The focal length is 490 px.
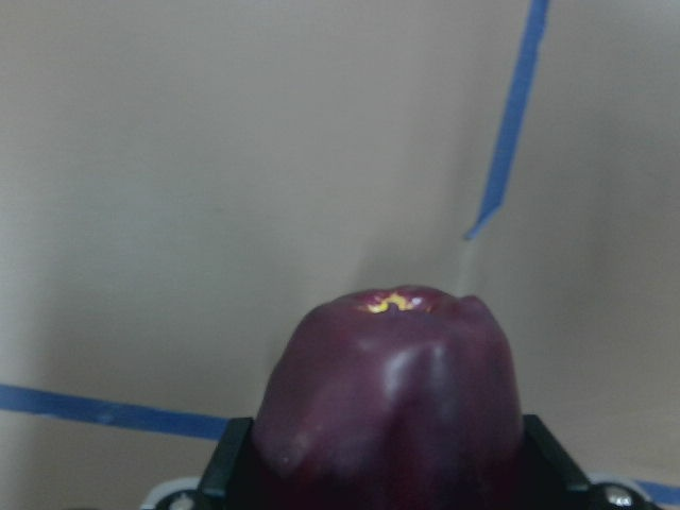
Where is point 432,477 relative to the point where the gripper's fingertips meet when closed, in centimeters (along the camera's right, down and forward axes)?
(1.4, 0.8, -1.4)

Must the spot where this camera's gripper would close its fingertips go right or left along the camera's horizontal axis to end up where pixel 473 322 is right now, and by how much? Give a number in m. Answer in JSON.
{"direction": "right", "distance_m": 0.040}

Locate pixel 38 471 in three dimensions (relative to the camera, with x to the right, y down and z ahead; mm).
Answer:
(-120, 85, 193)

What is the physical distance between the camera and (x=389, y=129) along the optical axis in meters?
0.207

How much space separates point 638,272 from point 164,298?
0.211m

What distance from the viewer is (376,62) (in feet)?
0.673

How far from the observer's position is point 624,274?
0.748ft

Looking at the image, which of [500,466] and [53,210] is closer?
[500,466]

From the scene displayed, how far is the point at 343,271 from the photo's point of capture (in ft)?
0.681

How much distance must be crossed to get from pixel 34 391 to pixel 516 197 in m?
0.214

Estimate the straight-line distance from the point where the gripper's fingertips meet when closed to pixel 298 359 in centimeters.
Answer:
3.6

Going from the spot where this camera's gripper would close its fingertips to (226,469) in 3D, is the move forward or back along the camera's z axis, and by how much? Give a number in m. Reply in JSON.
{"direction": "back", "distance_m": 0.040}

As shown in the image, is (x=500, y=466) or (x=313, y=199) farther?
(x=313, y=199)

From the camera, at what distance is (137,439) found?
19.8cm

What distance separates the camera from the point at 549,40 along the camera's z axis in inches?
8.53

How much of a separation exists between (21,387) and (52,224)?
6.4 cm

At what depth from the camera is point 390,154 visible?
0.682 feet

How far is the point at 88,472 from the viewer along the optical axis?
7.72 inches

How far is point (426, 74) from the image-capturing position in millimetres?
209

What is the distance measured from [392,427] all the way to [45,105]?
0.173 metres

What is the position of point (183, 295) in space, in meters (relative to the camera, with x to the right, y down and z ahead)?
(-0.064, 0.016, 0.198)

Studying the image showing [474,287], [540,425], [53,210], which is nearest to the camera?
[540,425]

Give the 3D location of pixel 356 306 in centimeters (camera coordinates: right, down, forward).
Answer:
(0.5, 1.7, 16.5)

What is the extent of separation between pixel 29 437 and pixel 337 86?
18.6cm

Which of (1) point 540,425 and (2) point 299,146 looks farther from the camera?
(2) point 299,146

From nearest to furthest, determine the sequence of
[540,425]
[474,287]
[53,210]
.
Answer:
1. [540,425]
2. [53,210]
3. [474,287]

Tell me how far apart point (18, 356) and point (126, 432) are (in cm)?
5.1
